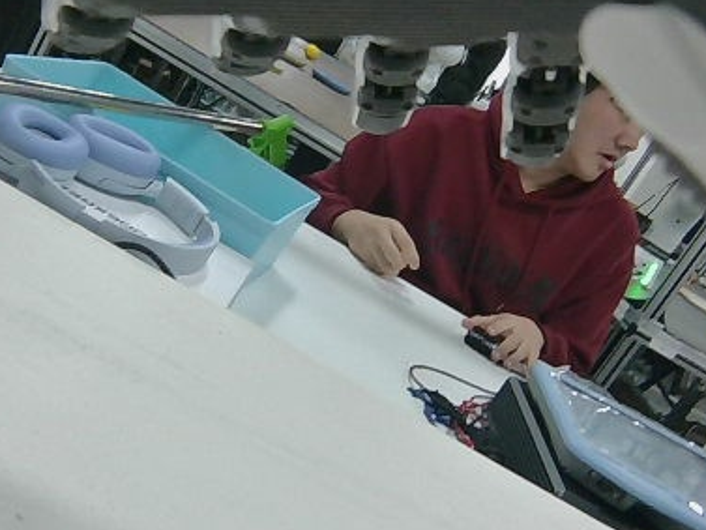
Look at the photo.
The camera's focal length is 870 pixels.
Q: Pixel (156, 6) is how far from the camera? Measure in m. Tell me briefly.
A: In this image, the depth of pixel (156, 6) is roughly 0.097 m.
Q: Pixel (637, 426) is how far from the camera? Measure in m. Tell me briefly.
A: In this image, the depth of pixel (637, 426) is roughly 0.818 m.
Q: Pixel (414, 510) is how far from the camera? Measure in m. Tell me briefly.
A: In this image, the depth of pixel (414, 510) is roughly 0.494 m.
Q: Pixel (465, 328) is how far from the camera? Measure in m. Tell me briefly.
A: In this image, the depth of pixel (465, 328) is roughly 1.102 m.
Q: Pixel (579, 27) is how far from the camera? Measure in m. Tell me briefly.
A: In this image, the depth of pixel (579, 27) is roughly 0.090 m.
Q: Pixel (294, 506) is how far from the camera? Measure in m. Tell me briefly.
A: In this image, the depth of pixel (294, 506) is roughly 0.433 m.
